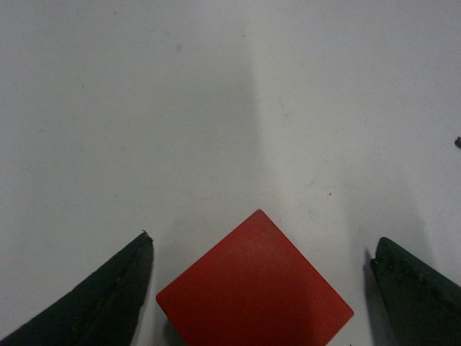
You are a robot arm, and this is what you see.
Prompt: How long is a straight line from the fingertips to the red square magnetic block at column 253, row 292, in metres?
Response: 0.024 metres

